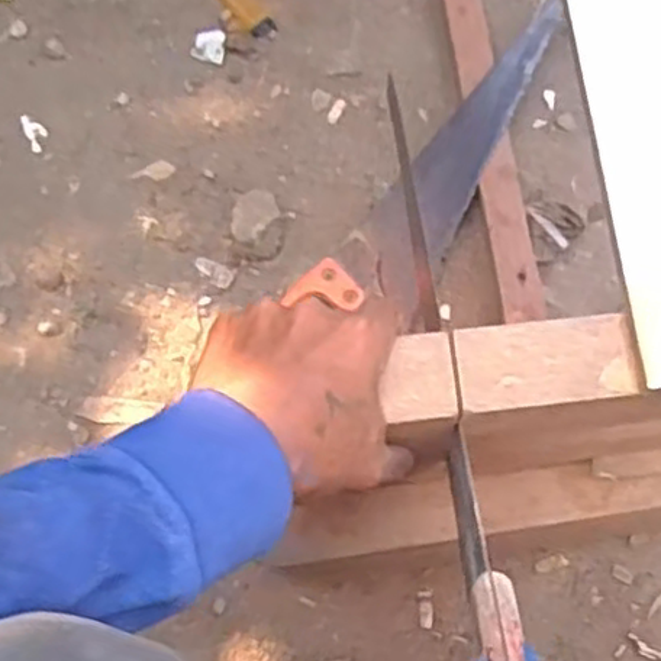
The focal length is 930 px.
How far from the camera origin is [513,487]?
0.590 metres

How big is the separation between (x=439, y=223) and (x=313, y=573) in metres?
0.314

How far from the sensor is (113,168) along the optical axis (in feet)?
2.825

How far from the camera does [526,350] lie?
0.469m

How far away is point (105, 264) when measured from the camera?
0.827 meters

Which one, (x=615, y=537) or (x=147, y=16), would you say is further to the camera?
(x=147, y=16)

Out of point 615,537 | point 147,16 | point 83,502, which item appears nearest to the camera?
point 83,502

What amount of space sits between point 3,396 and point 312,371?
0.445m

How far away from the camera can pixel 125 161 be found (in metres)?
0.864

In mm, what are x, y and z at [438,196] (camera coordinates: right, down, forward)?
(96, -114, 812)

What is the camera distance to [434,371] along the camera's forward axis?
461 mm

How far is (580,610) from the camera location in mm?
695

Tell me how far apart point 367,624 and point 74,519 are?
41.1 centimetres

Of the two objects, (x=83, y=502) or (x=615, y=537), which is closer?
(x=83, y=502)

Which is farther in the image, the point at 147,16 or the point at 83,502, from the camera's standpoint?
the point at 147,16

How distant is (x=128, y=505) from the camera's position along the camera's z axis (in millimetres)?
370

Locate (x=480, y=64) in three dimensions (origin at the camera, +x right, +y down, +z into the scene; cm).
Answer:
(13.8, -23.7, 84.8)

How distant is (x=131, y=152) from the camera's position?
0.865 m

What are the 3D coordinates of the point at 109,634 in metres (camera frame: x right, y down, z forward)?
(-0.065, 0.091, 0.279)

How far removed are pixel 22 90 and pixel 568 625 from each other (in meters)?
0.658

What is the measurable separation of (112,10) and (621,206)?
593 millimetres

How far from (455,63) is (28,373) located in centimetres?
45.5

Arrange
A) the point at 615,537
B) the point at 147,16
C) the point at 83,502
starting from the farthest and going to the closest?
1. the point at 147,16
2. the point at 615,537
3. the point at 83,502
